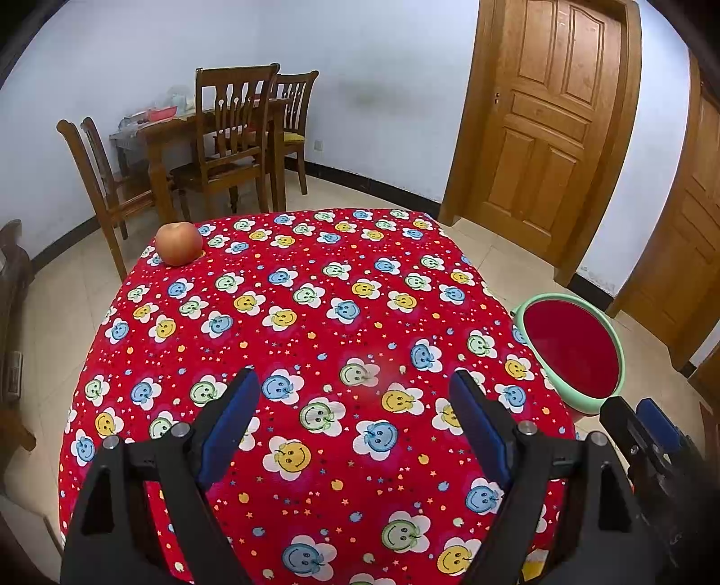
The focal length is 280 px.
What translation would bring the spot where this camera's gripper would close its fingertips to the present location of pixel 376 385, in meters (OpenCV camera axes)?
(0.018, 0.046, 0.114)

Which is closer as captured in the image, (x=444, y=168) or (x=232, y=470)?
(x=232, y=470)

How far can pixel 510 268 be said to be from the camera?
1.456 metres

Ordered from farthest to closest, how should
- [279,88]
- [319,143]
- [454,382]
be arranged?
[319,143] > [279,88] > [454,382]

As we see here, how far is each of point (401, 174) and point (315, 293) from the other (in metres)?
1.688

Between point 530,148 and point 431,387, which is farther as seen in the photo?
point 530,148

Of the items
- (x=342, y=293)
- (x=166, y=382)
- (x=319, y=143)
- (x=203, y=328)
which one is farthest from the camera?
(x=319, y=143)

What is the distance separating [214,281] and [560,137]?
1872 millimetres

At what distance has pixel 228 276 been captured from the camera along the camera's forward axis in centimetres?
34.3

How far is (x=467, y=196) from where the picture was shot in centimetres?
172.9

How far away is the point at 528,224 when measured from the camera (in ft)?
5.100

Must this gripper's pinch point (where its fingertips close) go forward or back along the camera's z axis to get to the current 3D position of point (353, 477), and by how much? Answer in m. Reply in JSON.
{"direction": "forward", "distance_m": 0.050}

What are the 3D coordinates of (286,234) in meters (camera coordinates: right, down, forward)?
(-0.113, -0.102, 0.430)

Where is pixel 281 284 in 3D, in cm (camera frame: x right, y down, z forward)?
(-9.5, -1.7, 34.0)

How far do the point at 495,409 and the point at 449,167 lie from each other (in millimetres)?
1755

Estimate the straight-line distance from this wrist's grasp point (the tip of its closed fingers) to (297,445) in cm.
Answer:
11.5

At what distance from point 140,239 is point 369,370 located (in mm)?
1886

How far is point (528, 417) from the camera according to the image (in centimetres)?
22.1

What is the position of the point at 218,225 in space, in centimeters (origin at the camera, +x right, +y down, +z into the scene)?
(-24.9, -13.0, 44.4)

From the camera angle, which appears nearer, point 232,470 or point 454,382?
point 454,382

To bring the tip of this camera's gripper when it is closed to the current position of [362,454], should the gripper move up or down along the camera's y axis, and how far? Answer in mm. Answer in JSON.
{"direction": "down", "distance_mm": 90}

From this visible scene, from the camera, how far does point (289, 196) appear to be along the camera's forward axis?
1865mm

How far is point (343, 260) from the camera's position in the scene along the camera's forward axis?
387 millimetres

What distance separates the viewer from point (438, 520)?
15.3 centimetres

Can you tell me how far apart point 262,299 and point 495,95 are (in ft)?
6.040

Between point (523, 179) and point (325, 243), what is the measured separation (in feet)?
5.443

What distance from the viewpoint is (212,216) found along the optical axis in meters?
1.152
